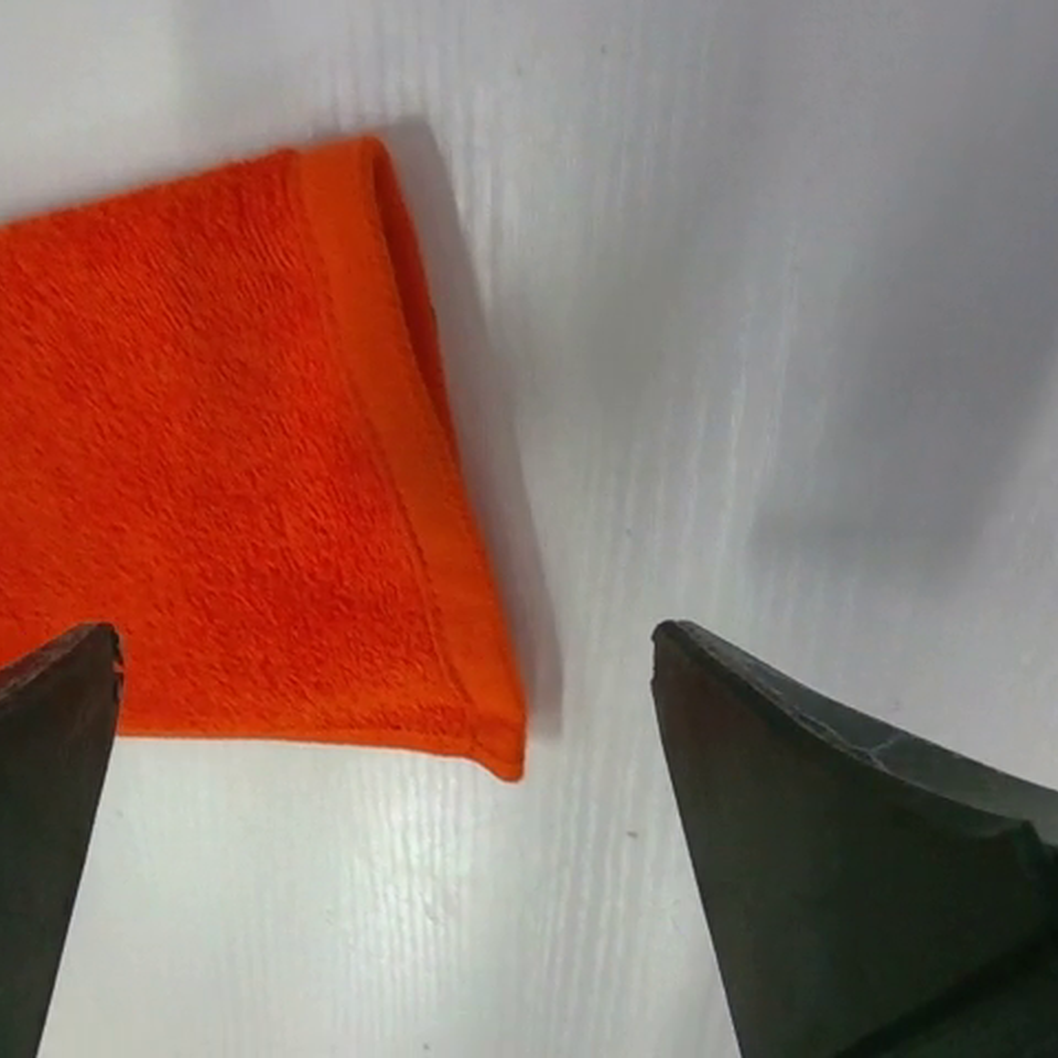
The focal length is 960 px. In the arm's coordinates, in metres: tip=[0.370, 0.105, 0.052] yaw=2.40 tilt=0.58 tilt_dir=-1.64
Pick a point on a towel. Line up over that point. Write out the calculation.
Towel: at (89, 417)
Spot straight below the gripper: (464, 533)
Error right in the image ≈ -0.084 m
Error up in the image ≈ 0.014 m
Image right, in the arm's axes = (cos(yaw), sin(yaw)) = (cos(2.40), sin(2.40)) = (-0.737, 0.675)
Image up, in the arm's axes = (-sin(yaw), cos(yaw)) = (-0.675, -0.737)
Move = error right · image right + error up · image up = -0.084 · (-0.737, 0.675) + 0.014 · (-0.675, -0.737) = (0.052, -0.067) m
Goal = tip + move = (0.370, 0.105) + (0.052, -0.067) = (0.422, 0.038) m
Length of the move = √(0.052² + (-0.067)²) = 0.085 m
Lined up before moving (within 0.02 m)? 0.085 ≥ 0.02, so no
